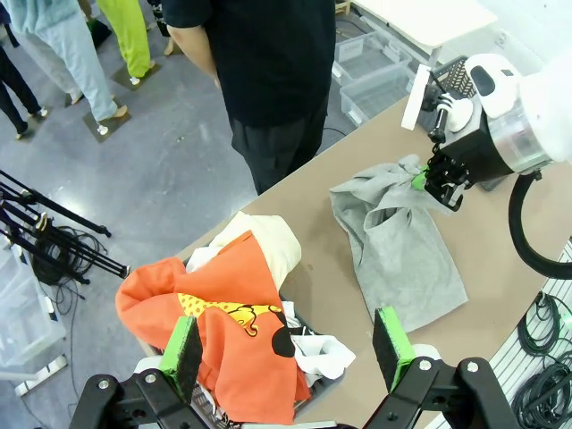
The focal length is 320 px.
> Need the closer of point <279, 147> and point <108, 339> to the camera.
Point <279, 147>
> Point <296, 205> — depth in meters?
About 0.68 meters
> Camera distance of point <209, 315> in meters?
About 0.40 meters
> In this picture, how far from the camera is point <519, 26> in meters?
About 1.23 meters
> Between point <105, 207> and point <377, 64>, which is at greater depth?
Point <377, 64>
